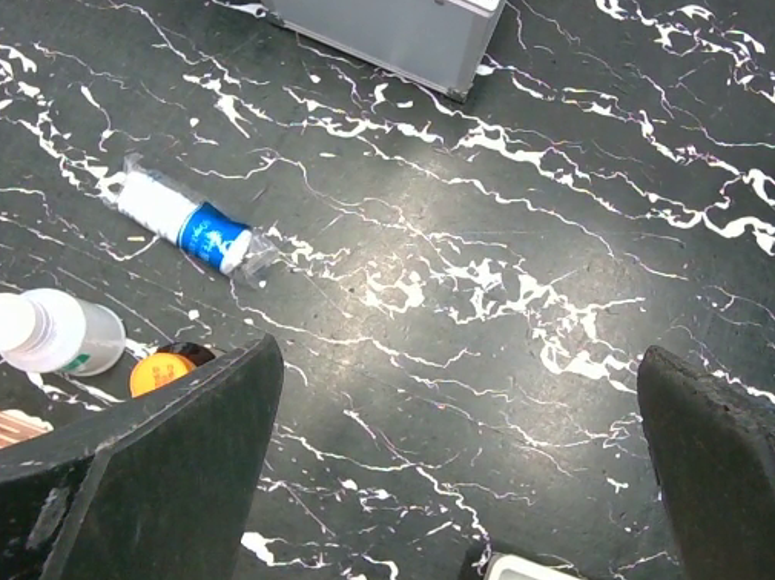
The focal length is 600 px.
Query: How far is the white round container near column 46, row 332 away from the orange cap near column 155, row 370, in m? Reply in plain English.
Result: The segment joining the white round container near column 46, row 332 and the orange cap near column 155, row 370 has a length of 0.066m.
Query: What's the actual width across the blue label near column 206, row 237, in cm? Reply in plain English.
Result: Edge to edge, the blue label near column 206, row 237 spans 3.1cm.
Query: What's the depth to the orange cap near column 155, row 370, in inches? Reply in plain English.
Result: The distance between the lens and the orange cap near column 155, row 370 is 11.8in.
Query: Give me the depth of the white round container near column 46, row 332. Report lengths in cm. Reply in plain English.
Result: The range from the camera to the white round container near column 46, row 332 is 31.0cm.
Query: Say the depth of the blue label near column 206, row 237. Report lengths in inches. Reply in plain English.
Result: In camera coordinates, the blue label near column 206, row 237 has a depth of 15.0in.
